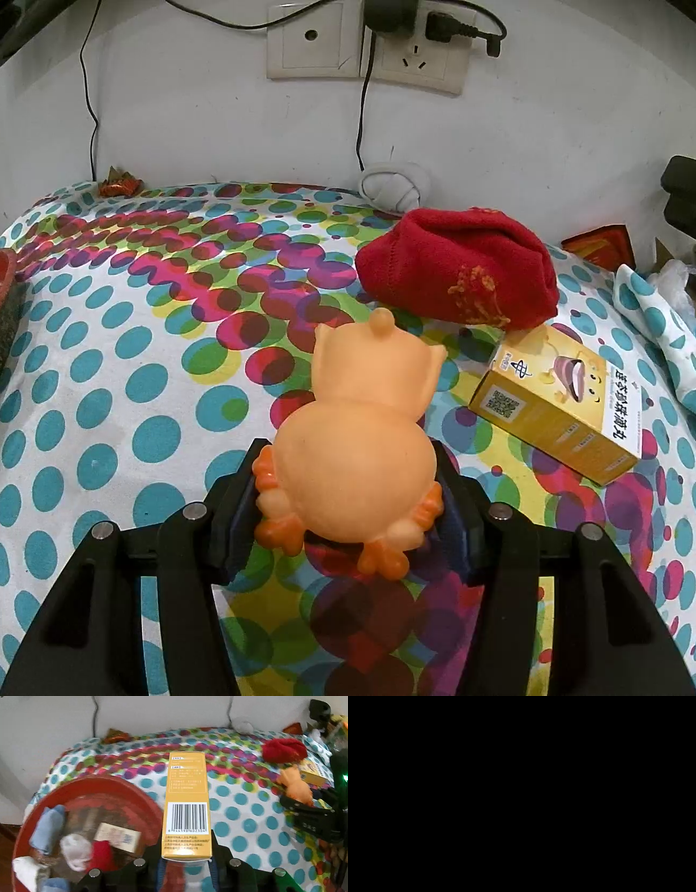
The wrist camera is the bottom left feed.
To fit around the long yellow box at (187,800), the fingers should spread 0.03 m.
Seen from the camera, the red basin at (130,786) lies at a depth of 0.21 m.
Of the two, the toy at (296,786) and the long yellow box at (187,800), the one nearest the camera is the long yellow box.
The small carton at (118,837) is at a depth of 0.17 m.
